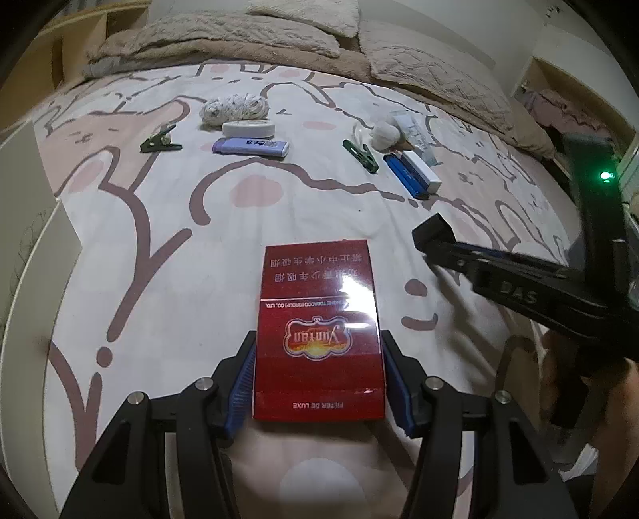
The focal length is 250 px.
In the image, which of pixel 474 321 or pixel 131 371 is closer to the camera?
pixel 131 371

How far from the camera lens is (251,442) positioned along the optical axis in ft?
0.305

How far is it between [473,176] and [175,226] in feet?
1.438

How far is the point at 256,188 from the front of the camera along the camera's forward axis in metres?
0.188

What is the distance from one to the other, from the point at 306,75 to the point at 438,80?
47.9 centimetres

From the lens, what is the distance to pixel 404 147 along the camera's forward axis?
29.3cm

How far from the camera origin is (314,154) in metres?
0.231

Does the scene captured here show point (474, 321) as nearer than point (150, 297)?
No

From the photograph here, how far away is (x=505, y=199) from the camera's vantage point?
0.332 meters

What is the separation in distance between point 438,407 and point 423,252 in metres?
0.144

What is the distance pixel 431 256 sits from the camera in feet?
0.576

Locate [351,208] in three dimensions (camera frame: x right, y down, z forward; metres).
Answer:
(0.028, -0.054, 0.196)

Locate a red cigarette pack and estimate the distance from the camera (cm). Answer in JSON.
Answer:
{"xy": [318, 304], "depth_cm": 11.1}

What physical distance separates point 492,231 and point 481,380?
20.4 cm

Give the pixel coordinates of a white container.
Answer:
(36,288)

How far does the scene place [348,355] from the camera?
99 millimetres

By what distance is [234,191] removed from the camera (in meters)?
0.183

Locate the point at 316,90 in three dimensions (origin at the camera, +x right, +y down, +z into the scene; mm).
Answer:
(-1, -349, 372)

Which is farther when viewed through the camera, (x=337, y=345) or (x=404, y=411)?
(x=337, y=345)
